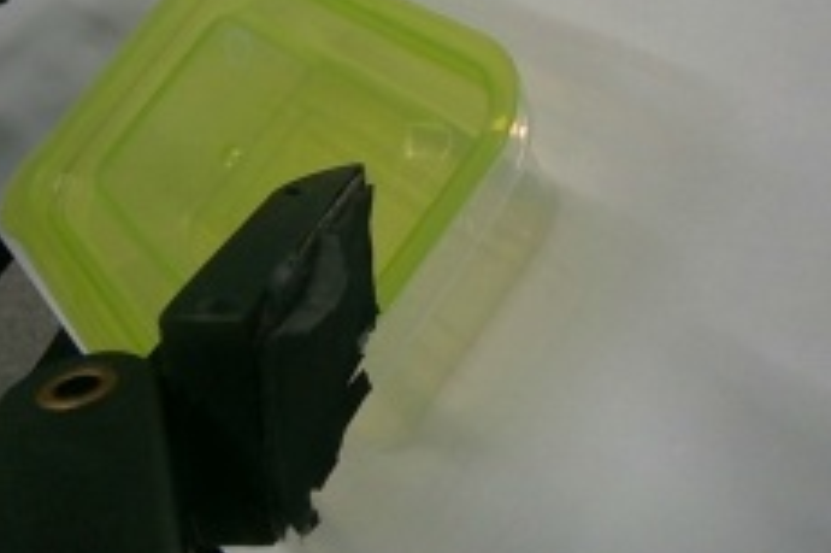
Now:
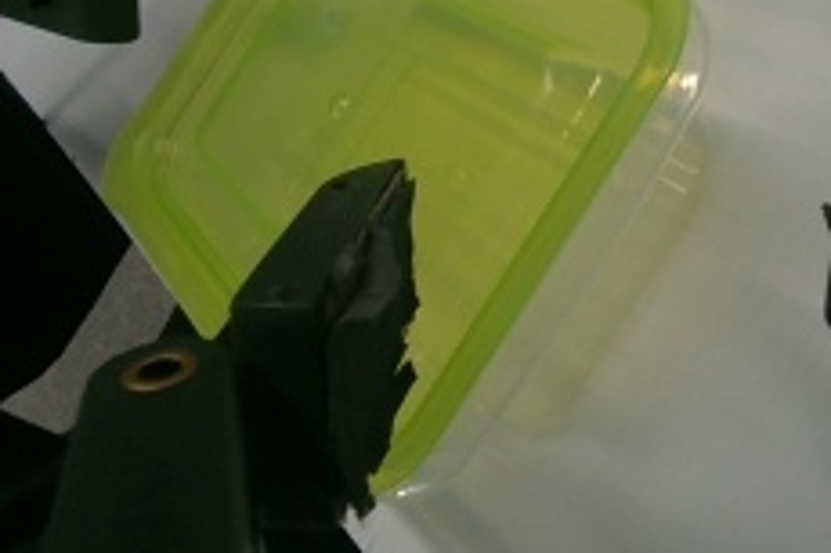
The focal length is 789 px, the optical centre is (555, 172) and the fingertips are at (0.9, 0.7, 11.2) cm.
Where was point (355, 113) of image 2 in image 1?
[247, 161]
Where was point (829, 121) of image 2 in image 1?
[631, 184]
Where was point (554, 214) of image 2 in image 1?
[402, 256]
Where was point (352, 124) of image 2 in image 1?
[244, 169]
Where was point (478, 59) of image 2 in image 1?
[356, 118]
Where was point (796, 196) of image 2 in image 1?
[614, 252]
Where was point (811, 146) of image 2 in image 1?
[620, 205]
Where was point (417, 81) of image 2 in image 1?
[304, 134]
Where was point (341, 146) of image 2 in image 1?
[234, 187]
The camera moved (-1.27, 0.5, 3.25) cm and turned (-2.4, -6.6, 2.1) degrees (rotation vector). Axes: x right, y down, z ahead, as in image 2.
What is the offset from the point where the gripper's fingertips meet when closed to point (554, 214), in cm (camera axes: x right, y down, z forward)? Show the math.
Same point in image 1: (402, 256)
Lens distortion: small
Corrected for the turn = (402, 256) rotated by (2.4, 6.6, -2.1) degrees = (498, 225)
Disparity in x = 498 - 554 = -56 px
Pixels from centre = 498 - 555 = -57 px
Depth = (focal length * move right - pixels from centre * move ahead) / disparity = (789 * (-1.27) - (-57) * 3.25) / (-56) = (-1002.03 - (-185.25)) / (-56) = -816.78 / (-56) = 14.6 cm
Right of the camera = (x - centre x) * depth / focal length = (554 - 555) * 14.6 / 789 = 0.0 cm
Down from the camera = (y - centre y) * depth / focal length = (214 - 172) * 14.6 / 789 = 0.8 cm
From the fingertips = (right, down, depth) - fingertips = (0.0, 0.8, 14.6) - (0.9, 0.7, 11.2) = (-0.9, 0.1, 3.4) cm
Between the fingers? no
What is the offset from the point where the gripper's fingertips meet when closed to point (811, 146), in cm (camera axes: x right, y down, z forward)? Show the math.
Same point in image 1: (620, 205)
Lens distortion: small
Corrected for the turn = (620, 205) rotated by (2.4, 6.6, -2.1) degrees = (713, 168)
Disparity in x = 713 - 811 = -98 px
Pixels from centre = 713 - 555 = 158 px
Depth = (focal length * move right - pixels from centre * move ahead) / disparity = (789 * (-1.27) - 158 * 3.25) / (-98) = (-1002.03 - 513.5) / (-98) = -1515.53 / (-98) = 15.5 cm
Right of the camera = (x - centre x) * depth / focal length = (811 - 555) * 15.5 / 789 = 5.0 cm
Down from the camera = (y - centre y) * depth / focal length = (146 - 172) * 15.5 / 789 = -0.5 cm
From the fingertips = (right, down, depth) - fingertips = (5.0, -0.5, 15.5) - (0.9, 0.7, 11.2) = (4.1, -1.2, 4.3) cm
Between the fingers? no
